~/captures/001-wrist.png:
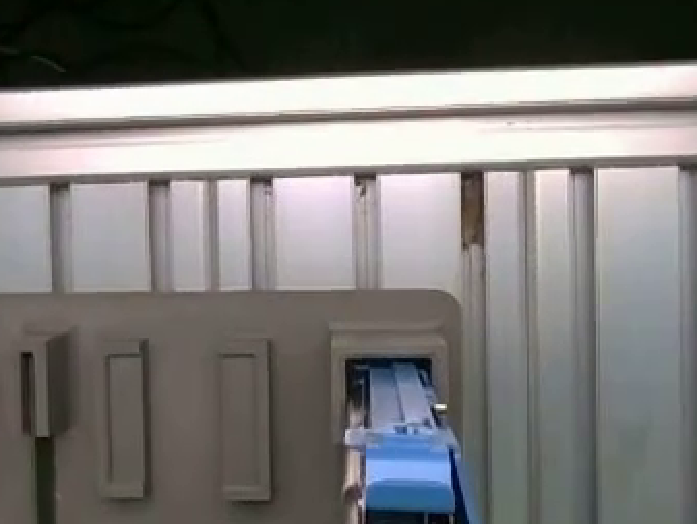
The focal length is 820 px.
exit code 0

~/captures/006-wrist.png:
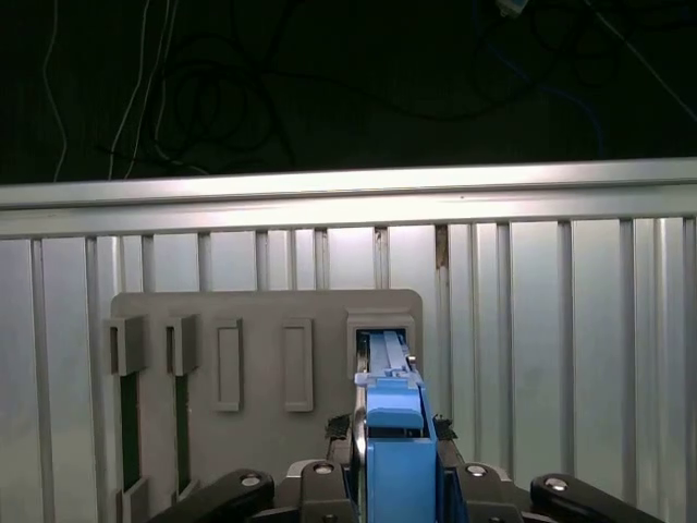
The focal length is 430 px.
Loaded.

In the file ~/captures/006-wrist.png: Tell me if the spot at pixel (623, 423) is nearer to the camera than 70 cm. Yes.
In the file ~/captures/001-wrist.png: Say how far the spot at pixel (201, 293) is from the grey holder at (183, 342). I'd say 2.0 cm.
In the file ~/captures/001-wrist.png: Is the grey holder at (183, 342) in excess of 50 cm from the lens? No.
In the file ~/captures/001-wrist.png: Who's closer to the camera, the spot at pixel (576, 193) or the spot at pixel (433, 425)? The spot at pixel (433, 425) is closer to the camera.
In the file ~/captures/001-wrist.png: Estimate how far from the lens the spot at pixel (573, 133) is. The spot at pixel (573, 133) sits about 30.7 cm away.
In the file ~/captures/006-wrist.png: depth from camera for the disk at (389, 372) About 16.8 cm from the camera.
